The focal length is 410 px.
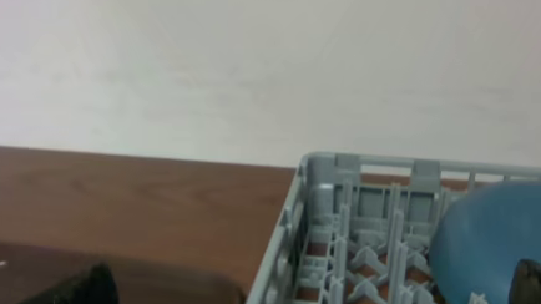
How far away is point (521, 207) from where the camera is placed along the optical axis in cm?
35.0

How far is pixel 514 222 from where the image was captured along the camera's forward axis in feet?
1.102

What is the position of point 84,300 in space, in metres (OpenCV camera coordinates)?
(-0.038, 0.030, 0.086)

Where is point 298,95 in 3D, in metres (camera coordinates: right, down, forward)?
(0.044, -0.088, 0.624)

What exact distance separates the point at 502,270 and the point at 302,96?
15.41 inches

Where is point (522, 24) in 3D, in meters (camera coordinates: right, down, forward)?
(0.346, -0.175, 0.522)

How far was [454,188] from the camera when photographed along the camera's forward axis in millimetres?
482

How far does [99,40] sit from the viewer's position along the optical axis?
2.177ft

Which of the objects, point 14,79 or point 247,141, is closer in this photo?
point 247,141

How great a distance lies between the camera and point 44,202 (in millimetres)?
601

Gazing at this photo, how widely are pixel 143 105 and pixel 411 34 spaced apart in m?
0.439

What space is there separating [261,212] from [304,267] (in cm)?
14.3

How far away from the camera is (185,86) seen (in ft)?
2.164

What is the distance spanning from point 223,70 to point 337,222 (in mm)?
296

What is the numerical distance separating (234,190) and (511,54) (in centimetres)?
44.4

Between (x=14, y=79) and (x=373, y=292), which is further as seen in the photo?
(x=14, y=79)

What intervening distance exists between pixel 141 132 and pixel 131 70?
0.349 feet

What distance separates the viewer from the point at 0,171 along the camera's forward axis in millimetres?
694

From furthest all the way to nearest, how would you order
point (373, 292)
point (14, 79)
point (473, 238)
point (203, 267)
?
point (14, 79)
point (203, 267)
point (373, 292)
point (473, 238)

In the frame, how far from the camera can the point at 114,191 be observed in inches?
24.56

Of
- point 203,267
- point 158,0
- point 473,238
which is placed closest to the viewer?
point 473,238

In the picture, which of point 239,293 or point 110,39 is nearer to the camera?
point 239,293

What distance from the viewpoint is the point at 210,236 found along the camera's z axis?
0.515 meters
